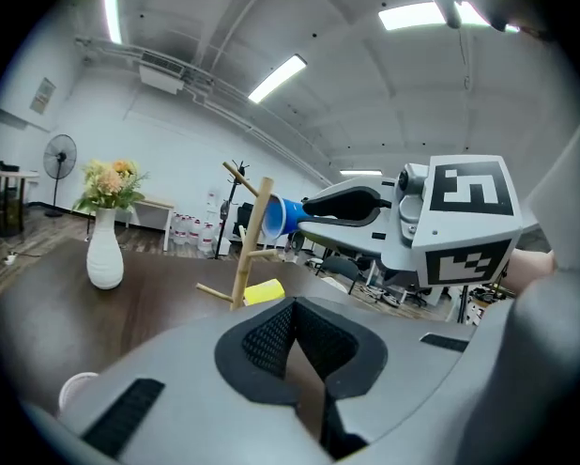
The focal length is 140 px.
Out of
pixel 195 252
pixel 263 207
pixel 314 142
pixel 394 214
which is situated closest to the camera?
pixel 394 214

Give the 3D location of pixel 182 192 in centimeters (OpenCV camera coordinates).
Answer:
(-216.7, -79.7, 240.0)

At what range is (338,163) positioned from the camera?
4.669 metres

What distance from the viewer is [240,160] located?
3004mm

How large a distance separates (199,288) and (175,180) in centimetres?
316.2

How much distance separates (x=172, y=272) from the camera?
0.391 metres

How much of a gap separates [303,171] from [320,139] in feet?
3.698

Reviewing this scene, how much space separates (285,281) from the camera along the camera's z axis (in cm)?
64.1

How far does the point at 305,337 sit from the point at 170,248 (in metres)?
2.720

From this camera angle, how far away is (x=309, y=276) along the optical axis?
2.605 ft

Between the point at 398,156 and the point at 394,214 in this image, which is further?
the point at 398,156

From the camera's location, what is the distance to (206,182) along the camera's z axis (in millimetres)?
2669

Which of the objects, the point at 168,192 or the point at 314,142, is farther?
the point at 314,142

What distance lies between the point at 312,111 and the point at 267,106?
42.73 inches

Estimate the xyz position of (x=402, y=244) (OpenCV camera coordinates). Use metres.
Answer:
(0.086, 0.010, 0.092)

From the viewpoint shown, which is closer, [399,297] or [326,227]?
[326,227]

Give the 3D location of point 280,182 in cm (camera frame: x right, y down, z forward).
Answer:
(-28.1, -141.0, 386.8)

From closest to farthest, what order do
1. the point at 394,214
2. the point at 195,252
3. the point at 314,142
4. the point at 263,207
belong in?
the point at 394,214 → the point at 263,207 → the point at 195,252 → the point at 314,142

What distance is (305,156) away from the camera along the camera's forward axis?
13.305 ft

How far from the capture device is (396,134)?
2.427 meters

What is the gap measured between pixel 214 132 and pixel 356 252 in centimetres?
359.7

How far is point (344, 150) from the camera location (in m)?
3.869

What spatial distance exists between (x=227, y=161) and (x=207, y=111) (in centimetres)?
121.6
